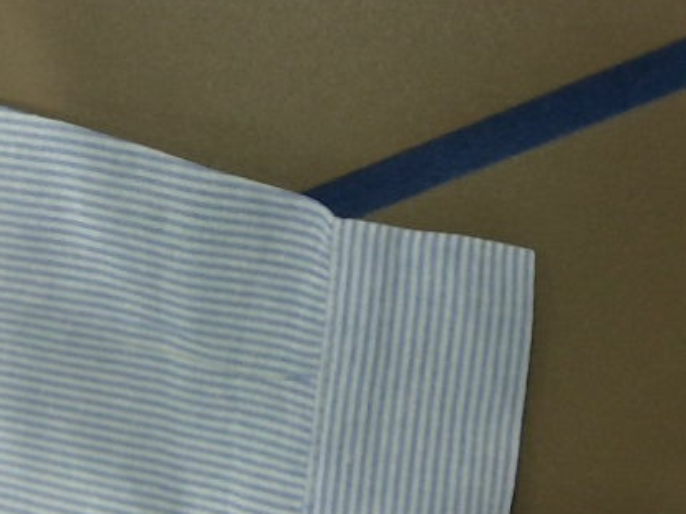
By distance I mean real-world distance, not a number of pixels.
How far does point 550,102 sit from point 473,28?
0.077 ft

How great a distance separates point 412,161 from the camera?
167 mm

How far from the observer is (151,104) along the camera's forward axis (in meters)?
0.174

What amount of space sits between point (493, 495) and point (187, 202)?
0.092 metres

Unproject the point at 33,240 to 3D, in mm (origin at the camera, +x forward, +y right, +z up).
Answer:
(177, -72, 4)

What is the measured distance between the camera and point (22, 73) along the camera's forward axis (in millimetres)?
178

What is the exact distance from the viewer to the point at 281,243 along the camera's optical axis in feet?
0.552

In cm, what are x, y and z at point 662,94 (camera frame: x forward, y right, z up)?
(16.0, 6.8, 3.4)

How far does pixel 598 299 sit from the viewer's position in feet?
0.539

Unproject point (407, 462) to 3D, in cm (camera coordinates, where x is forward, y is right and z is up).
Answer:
(16.6, 1.4, -4.4)

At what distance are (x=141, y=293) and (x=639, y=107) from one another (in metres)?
0.117

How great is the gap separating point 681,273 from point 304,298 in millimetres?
81

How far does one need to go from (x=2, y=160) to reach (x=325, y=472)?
103 mm

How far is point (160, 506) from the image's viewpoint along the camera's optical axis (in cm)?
17.5

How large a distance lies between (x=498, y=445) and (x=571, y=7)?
96 millimetres

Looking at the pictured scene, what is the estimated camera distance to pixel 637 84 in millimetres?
160

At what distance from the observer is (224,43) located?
0.562 ft

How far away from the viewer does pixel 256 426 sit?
0.171 m
